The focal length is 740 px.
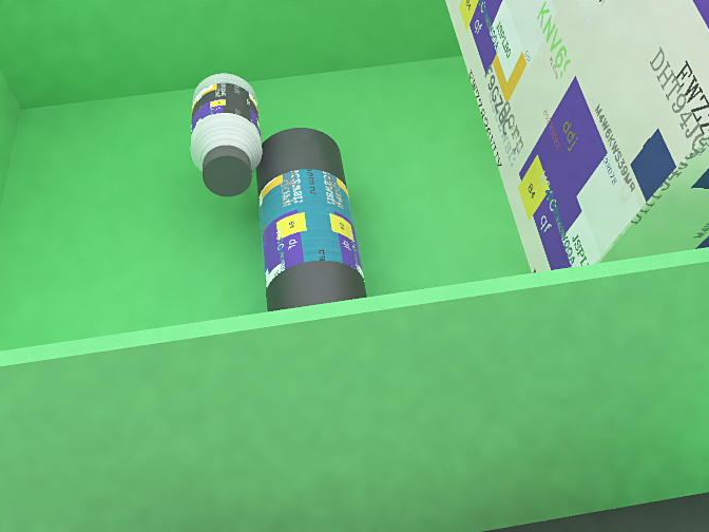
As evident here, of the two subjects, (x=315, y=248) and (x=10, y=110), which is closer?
(x=315, y=248)

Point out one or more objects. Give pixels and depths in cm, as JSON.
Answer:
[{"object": "bottle", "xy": [226, 133], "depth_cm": 46.6}]

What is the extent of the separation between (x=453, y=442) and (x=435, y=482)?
0.131 ft

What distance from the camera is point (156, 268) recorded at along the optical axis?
0.51 meters

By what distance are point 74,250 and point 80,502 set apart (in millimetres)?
269

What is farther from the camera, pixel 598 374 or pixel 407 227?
pixel 407 227

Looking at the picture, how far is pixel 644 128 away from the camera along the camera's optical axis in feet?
0.91

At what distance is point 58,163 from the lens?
0.57 meters

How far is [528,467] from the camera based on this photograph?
32.6 centimetres

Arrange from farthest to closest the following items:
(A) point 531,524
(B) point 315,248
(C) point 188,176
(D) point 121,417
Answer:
(C) point 188,176
(B) point 315,248
(A) point 531,524
(D) point 121,417

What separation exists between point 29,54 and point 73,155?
3.31 inches

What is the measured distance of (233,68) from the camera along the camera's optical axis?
612 mm

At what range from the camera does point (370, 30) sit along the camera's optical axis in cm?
60.0

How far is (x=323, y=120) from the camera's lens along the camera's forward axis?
0.59 meters

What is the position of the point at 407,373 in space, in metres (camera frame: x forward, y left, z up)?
(0.245, -0.018, -0.035)

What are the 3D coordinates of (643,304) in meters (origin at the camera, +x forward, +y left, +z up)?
(0.232, -0.092, -0.012)

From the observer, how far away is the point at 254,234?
1.707ft

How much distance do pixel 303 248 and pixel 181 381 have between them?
0.690 feet
